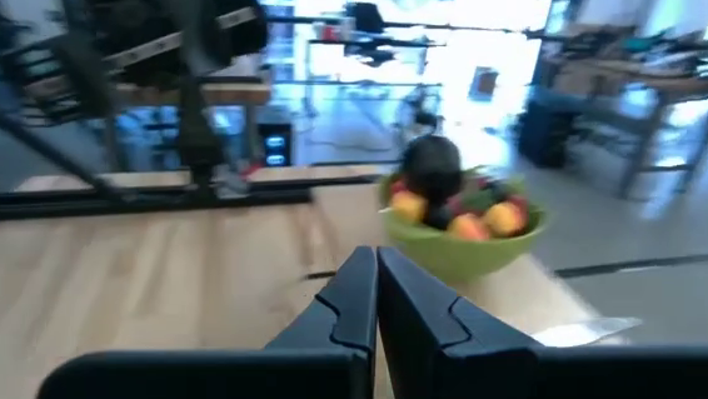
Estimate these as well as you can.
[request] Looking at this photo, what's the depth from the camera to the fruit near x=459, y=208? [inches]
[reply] I'd say 13.6 inches.
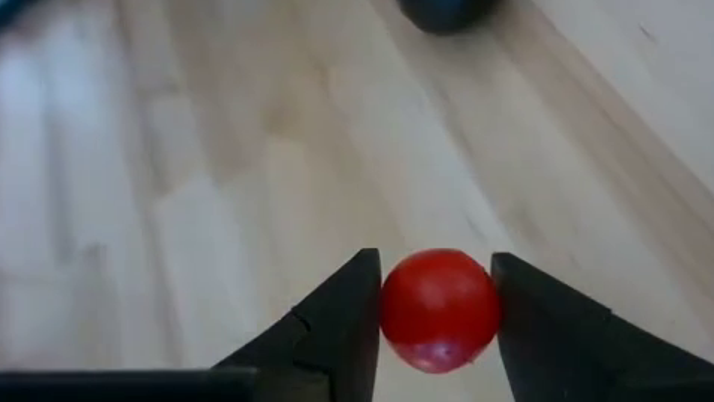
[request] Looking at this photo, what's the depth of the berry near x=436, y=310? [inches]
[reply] I'd say 3.5 inches.
